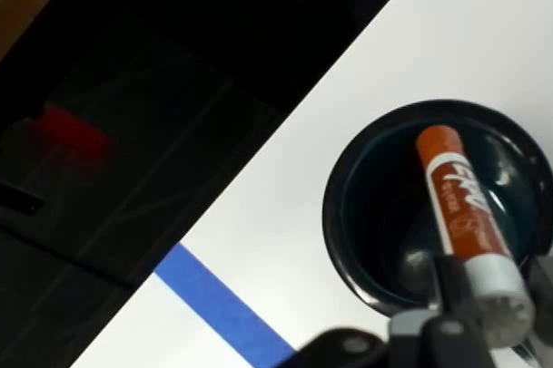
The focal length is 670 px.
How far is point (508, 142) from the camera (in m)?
0.294
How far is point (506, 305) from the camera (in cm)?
16.4
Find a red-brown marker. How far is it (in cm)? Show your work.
Position in the image: (472, 240)
Edge pixels: (443, 248), (497, 224)
Size in pixels = sqrt((497 - 443)^2 + (248 - 224)^2) = 59 px
True size ≈ 1.7 cm
Distance from the camera = focal length * true size / size in pixels = 670 * 1.7 / 59 = 19.3 cm
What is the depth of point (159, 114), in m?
1.363
